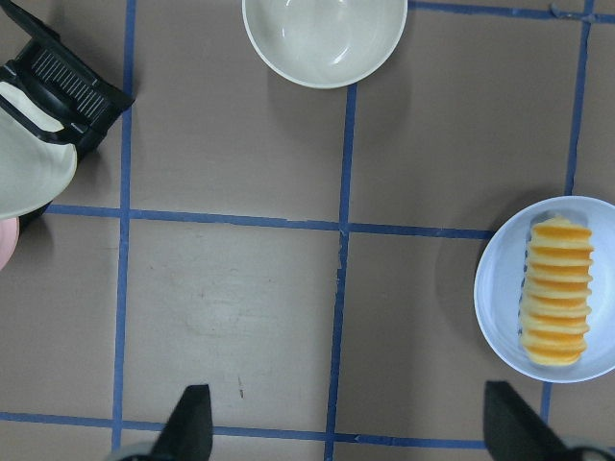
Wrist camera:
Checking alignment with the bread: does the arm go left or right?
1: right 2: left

1

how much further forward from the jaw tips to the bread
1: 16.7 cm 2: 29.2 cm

2

